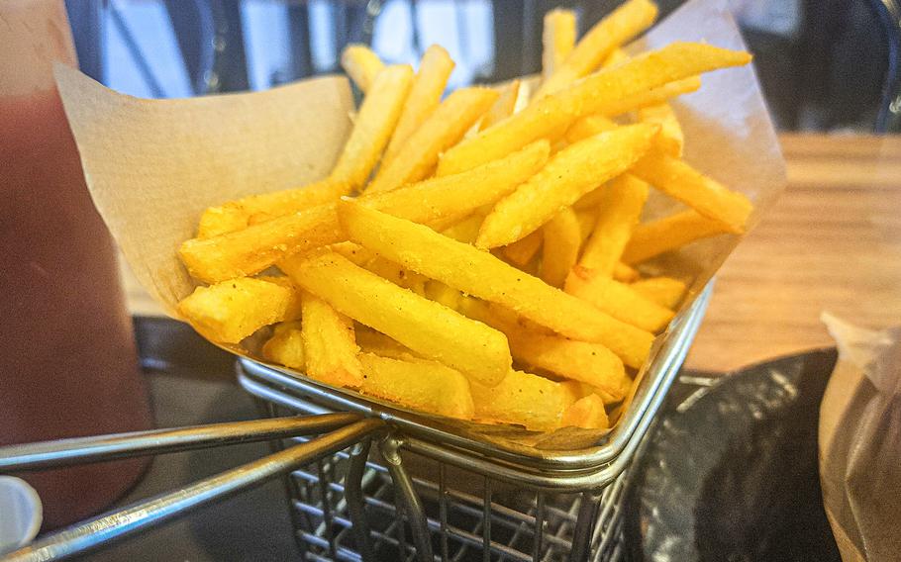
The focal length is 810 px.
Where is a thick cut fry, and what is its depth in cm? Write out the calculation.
Location: (491, 280)
Opposite edges: (340, 215), (649, 348)
Size in the image = sqrt((649 - 340)^2 + (348 - 215)^2) = 336 px
True size: about 8.0 cm
Distance = focal length * true size / size in the image = 810 * 8.0 / 336 = 19.3 cm
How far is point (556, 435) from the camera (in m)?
0.182
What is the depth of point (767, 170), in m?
0.273
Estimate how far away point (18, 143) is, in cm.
21.1
